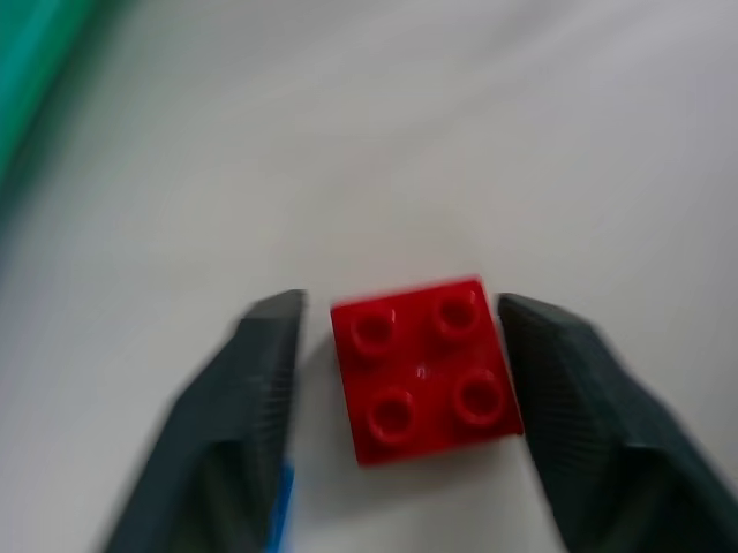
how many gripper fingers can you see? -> two fingers
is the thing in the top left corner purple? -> no, the thing in the top left corner is green.
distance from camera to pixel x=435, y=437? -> around 8.9 centimeters
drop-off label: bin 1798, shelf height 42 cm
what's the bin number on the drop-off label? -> the bin number is 1798.
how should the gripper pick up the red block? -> close the jaws evenly on two opposite sides of it, then lift it straight up.
